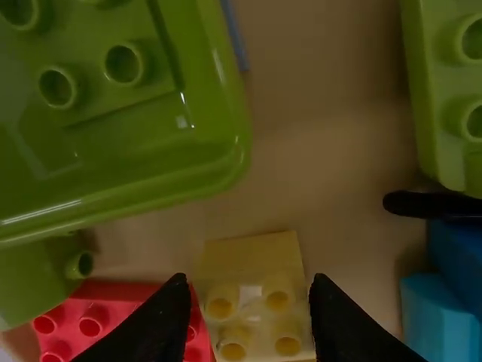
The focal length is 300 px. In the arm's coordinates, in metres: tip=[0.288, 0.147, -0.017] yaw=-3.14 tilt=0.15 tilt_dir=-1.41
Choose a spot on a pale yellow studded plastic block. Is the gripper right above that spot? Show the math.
Pale yellow studded plastic block: at (252, 257)
Where the gripper would land: (248, 290)
Offset right in the picture ≈ 0.001 m
Offset up in the picture ≈ 0.015 m
Picture right, in the arm's axes = (cos(yaw), sin(yaw)) = (cos(-3.14), sin(-3.14)) = (-1.000, -0.002)
Picture up, in the arm's axes = (-sin(yaw), cos(yaw)) = (0.002, -1.000)
Move = offset right × picture right + offset up × picture up = 0.001 × (-1.000, -0.002) + 0.015 × (0.002, -1.000) = (-0.001, -0.015) m
Goal = tip + move = (0.288, 0.147) + (-0.001, -0.015) = (0.287, 0.132) m
Length of the move = √((-0.001)² + (-0.015)²) = 0.015 m
Lined up (within 0.02 m)? 0.015 < 0.02, so yes
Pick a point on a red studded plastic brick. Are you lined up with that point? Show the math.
Red studded plastic brick: at (102, 301)
Where the gripper would land: (248, 290)
Offset right in the picture ≈ -0.050 m
Offset up in the picture ≈ -0.005 m
Picture right, in the arm's axes = (cos(yaw), sin(yaw)) = (cos(-3.14), sin(-3.14)) = (-1.000, -0.002)
Picture up, in the arm's axes = (-sin(yaw), cos(yaw)) = (0.002, -1.000)
Move = offset right × picture right + offset up × picture up = -0.050 × (-1.000, -0.002) + (-0.005) × (0.002, -1.000) = (0.050, 0.005) m
Goal = tip + move = (0.288, 0.147) + (0.050, 0.005) = (0.338, 0.152) m
Length of the move = √(0.050² + 0.005²) = 0.050 m
Lined up (within 0.02 m)? 0.050 ≥ 0.02, so no
